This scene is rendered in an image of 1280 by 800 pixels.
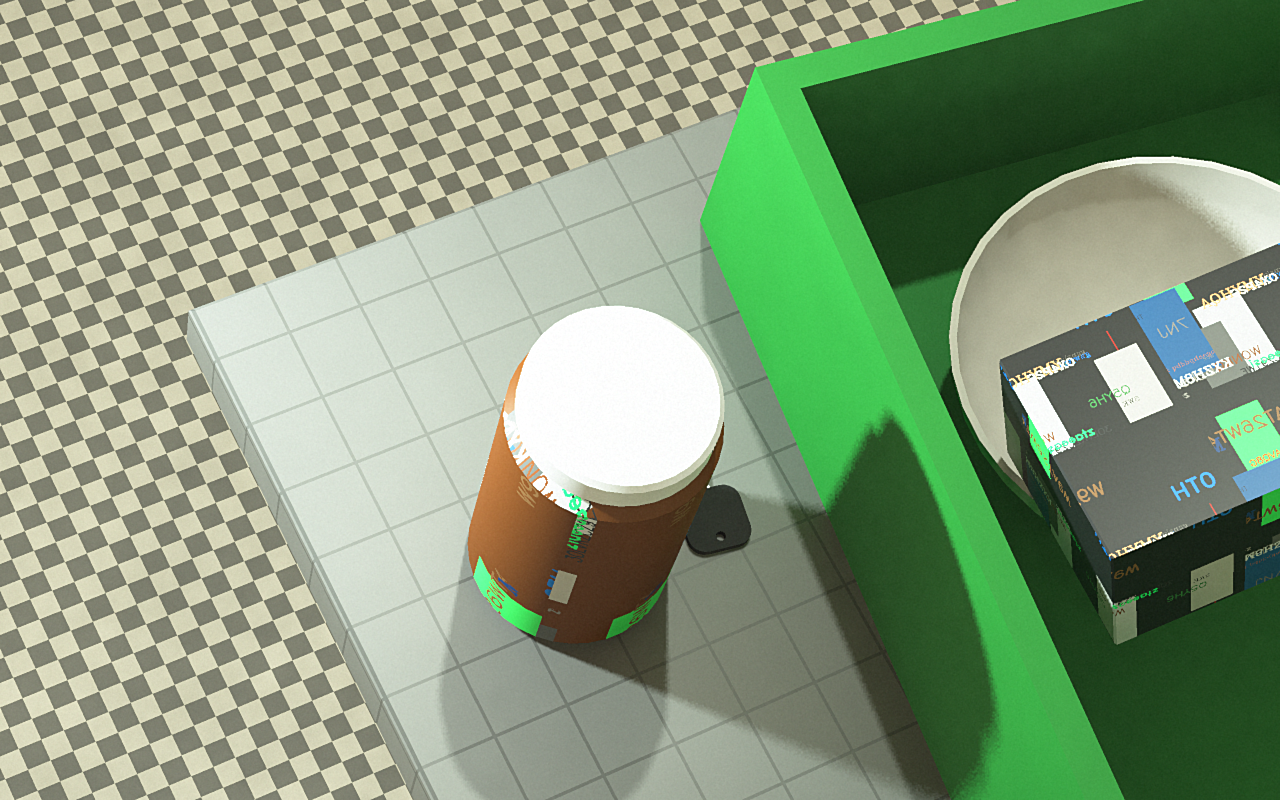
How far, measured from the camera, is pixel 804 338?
1.226 meters

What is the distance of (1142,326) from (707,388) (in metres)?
0.169

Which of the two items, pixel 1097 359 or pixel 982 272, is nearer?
pixel 1097 359

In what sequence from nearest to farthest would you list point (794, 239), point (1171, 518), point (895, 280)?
point (1171, 518) → point (794, 239) → point (895, 280)

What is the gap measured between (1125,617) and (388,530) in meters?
0.286

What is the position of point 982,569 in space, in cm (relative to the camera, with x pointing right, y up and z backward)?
(12.2, -6.0, -112.0)

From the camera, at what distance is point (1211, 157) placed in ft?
4.446

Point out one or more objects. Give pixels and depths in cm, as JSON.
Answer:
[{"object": "jar", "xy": [595, 473], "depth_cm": 108.9}]

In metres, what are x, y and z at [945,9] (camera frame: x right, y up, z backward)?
(0.238, 0.304, -2.452)

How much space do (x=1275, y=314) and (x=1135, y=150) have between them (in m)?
0.214

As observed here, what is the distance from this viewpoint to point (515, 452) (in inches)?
43.63

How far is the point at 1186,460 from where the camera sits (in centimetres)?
112.3

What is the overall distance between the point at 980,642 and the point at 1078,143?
0.957ft

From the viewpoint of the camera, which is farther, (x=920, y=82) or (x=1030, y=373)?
(x=920, y=82)

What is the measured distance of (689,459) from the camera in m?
1.097

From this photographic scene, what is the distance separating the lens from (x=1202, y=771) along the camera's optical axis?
1228 millimetres

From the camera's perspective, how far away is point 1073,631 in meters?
1.246

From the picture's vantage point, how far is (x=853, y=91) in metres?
1.217
